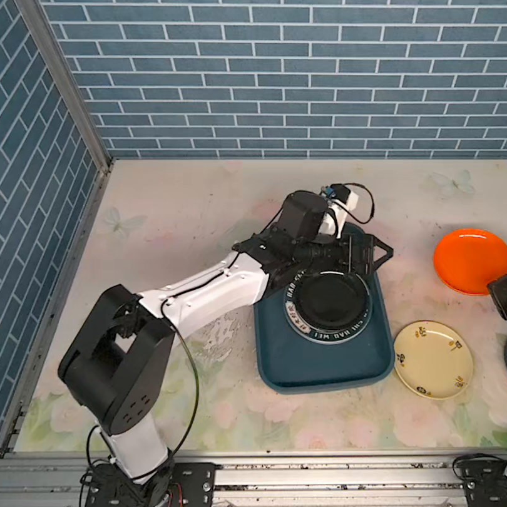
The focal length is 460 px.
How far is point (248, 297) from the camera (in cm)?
61.3
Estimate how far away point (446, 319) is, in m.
0.950
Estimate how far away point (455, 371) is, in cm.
87.3
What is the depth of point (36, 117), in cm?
98.5
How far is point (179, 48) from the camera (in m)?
1.029
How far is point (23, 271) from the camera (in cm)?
93.0
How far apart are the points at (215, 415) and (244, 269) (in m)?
0.380
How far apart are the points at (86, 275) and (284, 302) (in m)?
0.458
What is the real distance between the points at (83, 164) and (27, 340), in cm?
45.9
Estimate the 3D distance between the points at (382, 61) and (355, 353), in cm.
64.3
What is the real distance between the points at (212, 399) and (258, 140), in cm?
66.4
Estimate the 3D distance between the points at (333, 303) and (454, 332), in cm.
24.8
